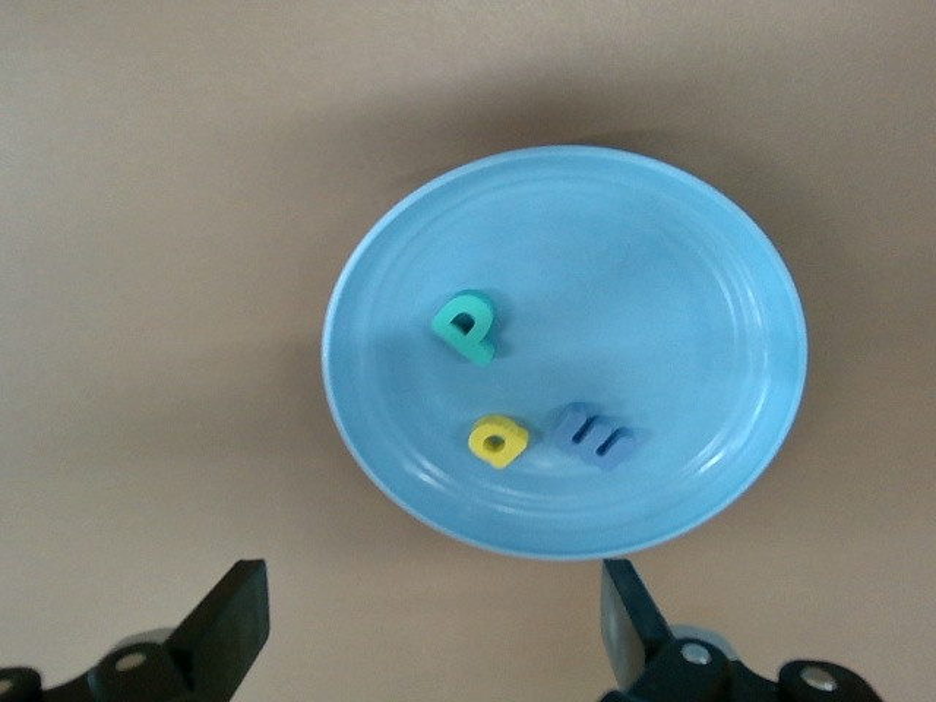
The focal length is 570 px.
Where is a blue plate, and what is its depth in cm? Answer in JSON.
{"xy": [731, 263], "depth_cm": 21.6}
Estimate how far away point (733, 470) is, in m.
0.25
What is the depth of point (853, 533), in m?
0.29
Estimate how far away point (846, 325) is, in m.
0.24
